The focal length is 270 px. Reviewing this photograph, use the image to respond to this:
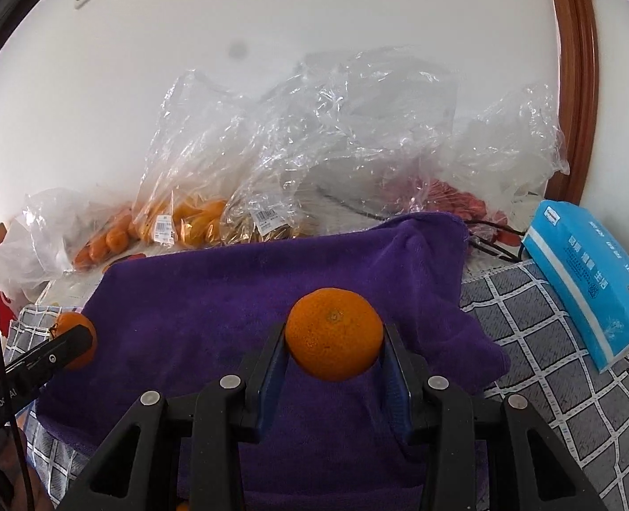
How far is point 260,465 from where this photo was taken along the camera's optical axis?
0.124m

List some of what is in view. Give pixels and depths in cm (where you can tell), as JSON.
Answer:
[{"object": "blue tissue pack", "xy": [595, 279]}, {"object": "crumpled bag", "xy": [485, 168], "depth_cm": 28.0}]

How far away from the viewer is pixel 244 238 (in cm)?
29.2

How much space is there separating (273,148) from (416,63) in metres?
0.170

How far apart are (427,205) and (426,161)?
2.38 inches

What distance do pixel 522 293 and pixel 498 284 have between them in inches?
0.97

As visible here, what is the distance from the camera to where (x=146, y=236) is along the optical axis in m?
0.353

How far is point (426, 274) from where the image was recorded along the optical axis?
7.39 inches

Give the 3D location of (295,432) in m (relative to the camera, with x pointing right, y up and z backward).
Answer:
(-0.013, -0.106, -0.140)

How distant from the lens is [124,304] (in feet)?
0.786

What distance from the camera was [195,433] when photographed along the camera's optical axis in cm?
5.4

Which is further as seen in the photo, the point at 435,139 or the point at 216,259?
the point at 216,259

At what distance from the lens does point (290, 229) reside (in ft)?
0.945

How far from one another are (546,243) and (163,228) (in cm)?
44.1

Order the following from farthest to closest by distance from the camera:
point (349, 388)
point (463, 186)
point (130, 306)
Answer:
point (463, 186), point (130, 306), point (349, 388)

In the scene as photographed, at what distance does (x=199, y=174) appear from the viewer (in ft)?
1.042

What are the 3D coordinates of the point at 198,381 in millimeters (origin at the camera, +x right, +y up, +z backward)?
(-89, -93, -176)

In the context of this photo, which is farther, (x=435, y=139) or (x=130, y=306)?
(x=130, y=306)
